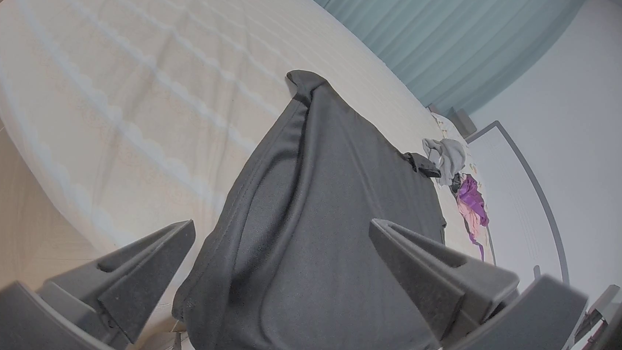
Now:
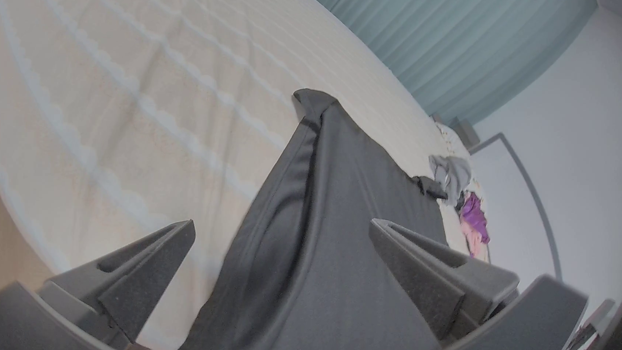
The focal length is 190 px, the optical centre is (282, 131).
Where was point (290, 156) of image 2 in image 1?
[283, 122]
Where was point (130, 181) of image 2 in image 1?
[150, 132]
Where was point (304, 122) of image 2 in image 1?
[296, 98]
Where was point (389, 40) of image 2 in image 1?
[383, 34]
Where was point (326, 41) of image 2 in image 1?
[318, 34]
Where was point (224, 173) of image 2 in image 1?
[227, 131]
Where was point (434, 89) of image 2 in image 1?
[429, 81]
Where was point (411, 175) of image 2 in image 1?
[402, 152]
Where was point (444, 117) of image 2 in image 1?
[440, 108]
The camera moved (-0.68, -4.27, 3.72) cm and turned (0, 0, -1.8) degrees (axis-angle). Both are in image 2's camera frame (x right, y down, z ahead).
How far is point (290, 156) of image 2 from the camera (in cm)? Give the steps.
In image 1: (283, 122)
Lens distortion: small
With the camera's turn undone = (283, 122) rotated by (0, 0, 1.8) degrees = (283, 122)
Parallax in y = 122 − 156 = -34 px
Pixels from centre = 122 − 131 = -9 px
Depth = (focal length × move down − pixels from centre × move ahead) ÷ parallax = (190 × (-4.27) − (-9) × 3.72) ÷ (-34) = (-811.3 − (-33.48)) ÷ (-34) = -777.82 ÷ (-34) = 22.9 cm
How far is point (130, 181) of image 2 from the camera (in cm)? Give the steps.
In image 1: (150, 132)
Lens distortion: too large to triangulate
Depth ≈ 12.5 cm
